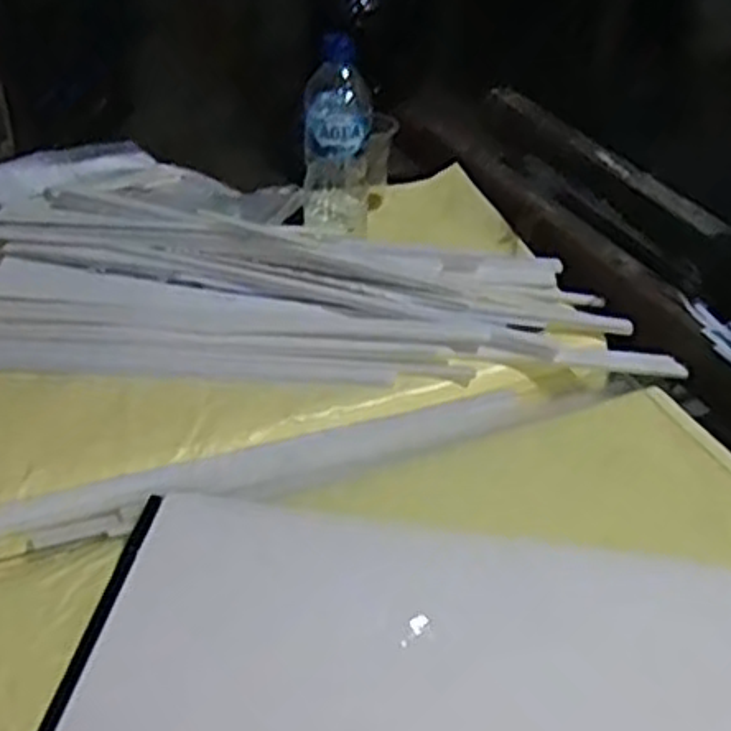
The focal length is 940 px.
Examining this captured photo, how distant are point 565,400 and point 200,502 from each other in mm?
344

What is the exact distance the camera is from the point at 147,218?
37.22 inches

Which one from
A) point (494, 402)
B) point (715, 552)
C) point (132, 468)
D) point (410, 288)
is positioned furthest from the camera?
point (410, 288)

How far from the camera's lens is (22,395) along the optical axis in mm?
782

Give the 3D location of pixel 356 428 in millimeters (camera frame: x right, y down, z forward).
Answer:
(-7, 53, 780)

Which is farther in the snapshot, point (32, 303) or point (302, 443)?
point (32, 303)

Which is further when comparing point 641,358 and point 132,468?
point 641,358

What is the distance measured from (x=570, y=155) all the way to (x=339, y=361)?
506mm

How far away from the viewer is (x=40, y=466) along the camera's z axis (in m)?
0.728

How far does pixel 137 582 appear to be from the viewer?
621 millimetres

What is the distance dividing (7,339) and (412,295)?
0.372 m

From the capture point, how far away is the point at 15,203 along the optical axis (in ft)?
3.382

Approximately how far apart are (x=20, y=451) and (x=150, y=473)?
0.351ft

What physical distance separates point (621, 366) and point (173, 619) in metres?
0.478

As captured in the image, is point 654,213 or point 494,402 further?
point 654,213

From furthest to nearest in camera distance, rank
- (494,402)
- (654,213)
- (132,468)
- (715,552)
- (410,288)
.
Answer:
(654,213)
(410,288)
(494,402)
(132,468)
(715,552)

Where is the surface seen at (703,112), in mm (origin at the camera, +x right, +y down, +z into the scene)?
(829, -619, 2305)

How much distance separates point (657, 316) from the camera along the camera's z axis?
875mm

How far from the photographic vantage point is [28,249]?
92.4 centimetres

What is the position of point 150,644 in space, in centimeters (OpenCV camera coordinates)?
(-13.2, 17.2, 57.8)

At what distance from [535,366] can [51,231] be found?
19.40 inches

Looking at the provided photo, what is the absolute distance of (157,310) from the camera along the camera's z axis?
2.892ft

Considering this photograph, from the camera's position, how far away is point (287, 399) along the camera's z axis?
31.85 inches
